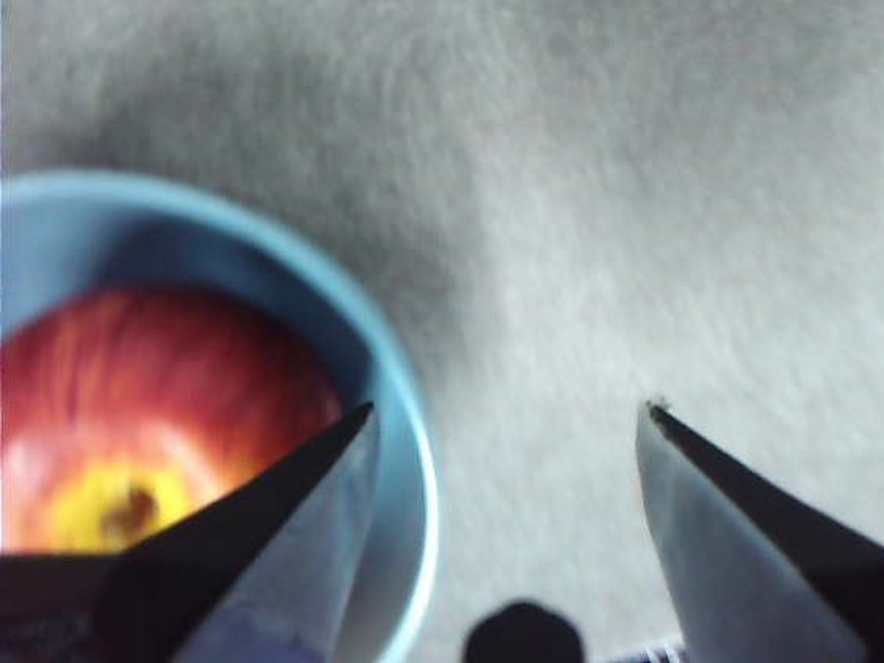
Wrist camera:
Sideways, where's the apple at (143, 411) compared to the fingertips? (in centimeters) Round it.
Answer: 6 centimeters to the left.
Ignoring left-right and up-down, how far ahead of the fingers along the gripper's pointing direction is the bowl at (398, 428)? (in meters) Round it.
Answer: 0.02 meters.
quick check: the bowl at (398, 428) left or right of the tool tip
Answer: Left.
